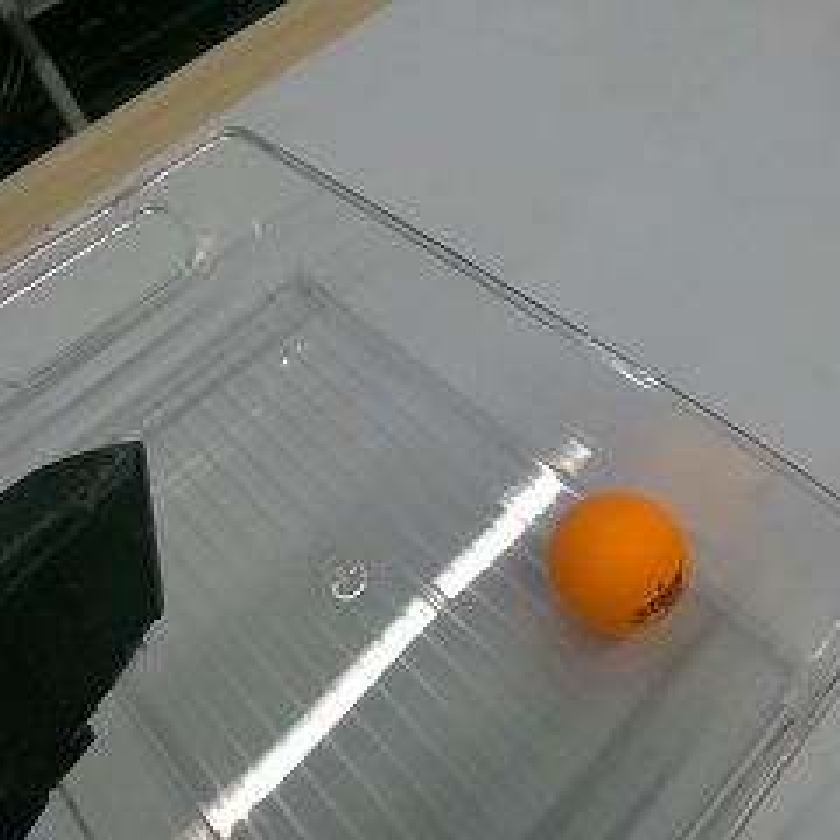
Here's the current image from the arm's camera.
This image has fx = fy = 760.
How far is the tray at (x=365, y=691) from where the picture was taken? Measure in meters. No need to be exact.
approx. 0.24 m
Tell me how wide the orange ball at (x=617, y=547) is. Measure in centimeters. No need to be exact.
approx. 4 cm
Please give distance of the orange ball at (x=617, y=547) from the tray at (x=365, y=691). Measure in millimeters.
approx. 93 mm
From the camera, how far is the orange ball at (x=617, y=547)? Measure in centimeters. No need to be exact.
approx. 21 cm
